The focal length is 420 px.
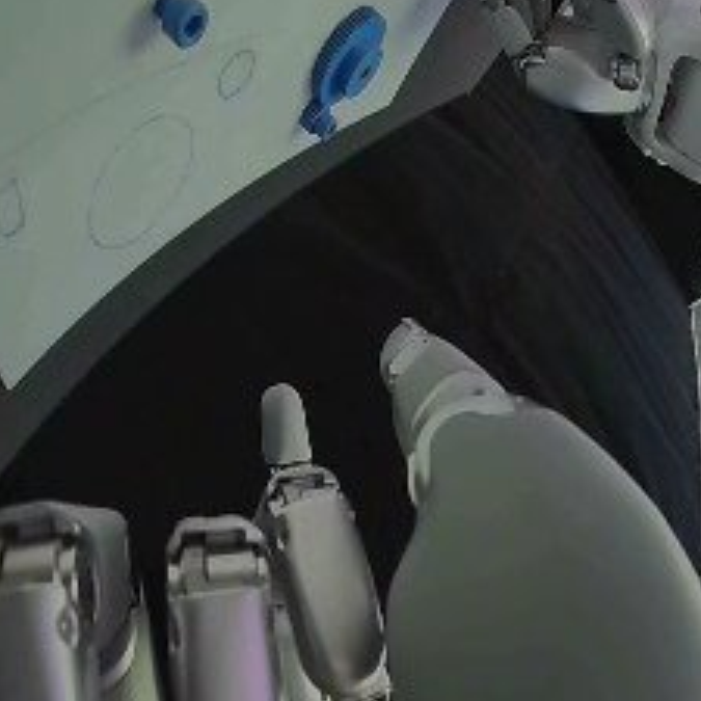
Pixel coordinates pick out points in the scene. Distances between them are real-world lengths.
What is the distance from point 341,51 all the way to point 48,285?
0.622 feet

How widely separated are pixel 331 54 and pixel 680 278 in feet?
10.553

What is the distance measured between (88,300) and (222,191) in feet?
0.333

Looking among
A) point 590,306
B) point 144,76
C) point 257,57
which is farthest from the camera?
point 590,306

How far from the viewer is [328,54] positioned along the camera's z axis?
245 millimetres

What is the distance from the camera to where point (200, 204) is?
10.04 inches

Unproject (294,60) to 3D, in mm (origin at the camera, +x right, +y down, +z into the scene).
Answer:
(-34, -135, 229)

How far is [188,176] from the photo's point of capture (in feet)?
0.728

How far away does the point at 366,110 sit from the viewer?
39.8 cm

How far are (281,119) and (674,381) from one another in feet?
7.518

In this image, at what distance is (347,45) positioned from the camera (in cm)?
24.4

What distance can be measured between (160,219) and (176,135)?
0.154ft

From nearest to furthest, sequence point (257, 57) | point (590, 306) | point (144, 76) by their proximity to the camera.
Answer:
1. point (144, 76)
2. point (257, 57)
3. point (590, 306)

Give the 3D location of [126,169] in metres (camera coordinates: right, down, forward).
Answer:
(-0.100, -0.068, 0.174)

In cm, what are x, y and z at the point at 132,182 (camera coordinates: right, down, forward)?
(-10.1, -6.6, 18.4)

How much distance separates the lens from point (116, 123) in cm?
15.1

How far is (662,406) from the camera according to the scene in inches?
62.01

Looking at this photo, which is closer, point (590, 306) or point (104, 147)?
point (104, 147)

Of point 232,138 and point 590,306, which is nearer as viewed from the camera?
point 232,138

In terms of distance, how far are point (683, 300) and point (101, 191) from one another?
3.341 m

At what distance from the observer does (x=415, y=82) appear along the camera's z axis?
487 millimetres

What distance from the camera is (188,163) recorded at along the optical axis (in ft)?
0.702

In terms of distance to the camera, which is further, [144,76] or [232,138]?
[232,138]
